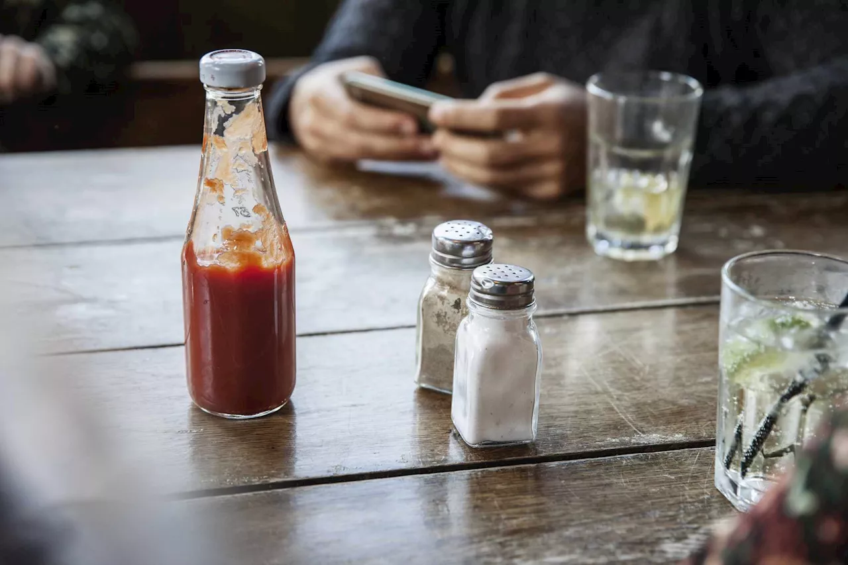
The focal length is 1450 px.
the glass of ice water seen at x=638, y=161 span (m): 0.141
the glass ketchup bottle actual length (m): 0.197
dist the glass ketchup bottle seen at x=238, y=253 to the glass of ice water seen at x=638, y=161 (m): 0.408
width of the glass of ice water seen at x=638, y=161 in scene (m): 0.073
depth to the glass of ice water seen at x=638, y=161 (m): 1.084
